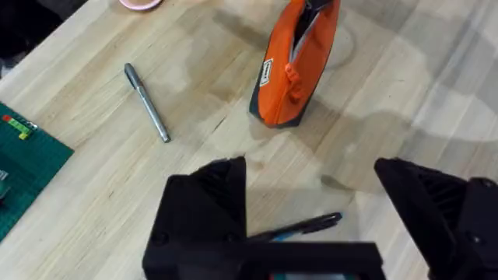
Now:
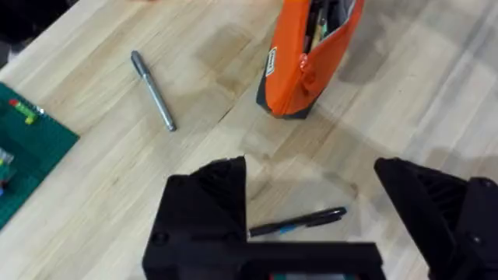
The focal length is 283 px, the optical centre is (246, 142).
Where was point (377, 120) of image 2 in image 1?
[368, 125]
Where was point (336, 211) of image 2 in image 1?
[332, 217]
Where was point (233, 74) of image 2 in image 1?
[226, 84]
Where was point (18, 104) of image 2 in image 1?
[11, 120]
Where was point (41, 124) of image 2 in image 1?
[35, 139]
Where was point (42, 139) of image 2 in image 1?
[36, 155]
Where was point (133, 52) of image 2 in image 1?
[126, 65]
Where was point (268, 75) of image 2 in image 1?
[262, 86]
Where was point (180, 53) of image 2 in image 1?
[172, 65]
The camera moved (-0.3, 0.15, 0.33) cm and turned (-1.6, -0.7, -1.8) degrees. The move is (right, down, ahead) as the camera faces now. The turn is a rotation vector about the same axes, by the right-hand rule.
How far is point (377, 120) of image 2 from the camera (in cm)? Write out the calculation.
Match in image 1: (368, 125)
Lens distortion: small
Corrected for the turn = (368, 125) rotated by (1.6, 0.7, 1.8) degrees = (373, 121)
Parallax in x = 373 - 377 = -4 px, too small to triangulate
Estimated depth ≈ 40.7 cm
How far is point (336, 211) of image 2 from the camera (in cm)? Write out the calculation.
Match in image 1: (332, 217)
Lens distortion: small
Corrected for the turn = (332, 217) rotated by (1.6, 0.7, 1.8) degrees = (333, 212)
Parallax in x = 333 - 336 = -3 px, too small to triangulate
Estimated depth ≈ 36.6 cm
